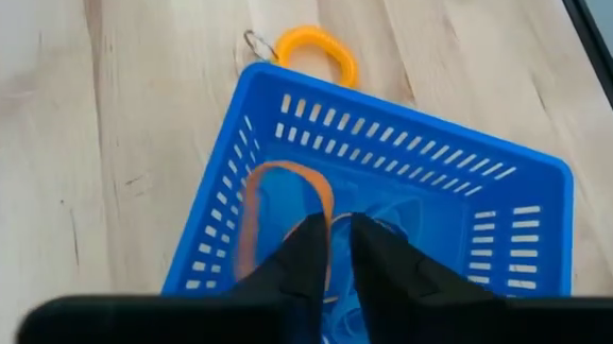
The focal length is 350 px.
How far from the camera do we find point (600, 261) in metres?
0.208

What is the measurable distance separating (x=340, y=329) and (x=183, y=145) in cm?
12.4

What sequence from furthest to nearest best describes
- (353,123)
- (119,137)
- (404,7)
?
(404,7) → (119,137) → (353,123)

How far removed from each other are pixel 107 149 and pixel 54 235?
4.8cm

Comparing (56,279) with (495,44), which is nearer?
(56,279)

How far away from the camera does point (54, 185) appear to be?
0.564 ft

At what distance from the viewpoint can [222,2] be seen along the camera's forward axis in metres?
0.214

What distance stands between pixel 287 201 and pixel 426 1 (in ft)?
0.580

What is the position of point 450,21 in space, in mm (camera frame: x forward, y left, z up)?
(239, -102, 106)

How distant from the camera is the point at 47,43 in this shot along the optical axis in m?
0.190

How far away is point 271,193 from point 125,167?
0.255 ft

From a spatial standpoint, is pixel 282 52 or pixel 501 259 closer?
pixel 501 259

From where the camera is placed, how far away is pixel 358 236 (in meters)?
0.090

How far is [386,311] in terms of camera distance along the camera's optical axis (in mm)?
72

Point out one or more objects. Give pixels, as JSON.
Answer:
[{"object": "orange rubber band", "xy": [269, 216]}, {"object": "yellow band", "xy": [317, 51]}]

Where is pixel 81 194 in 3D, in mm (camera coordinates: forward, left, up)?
(173, 113, -12)

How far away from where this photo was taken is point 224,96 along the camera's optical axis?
198 millimetres

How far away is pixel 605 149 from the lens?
0.231 metres
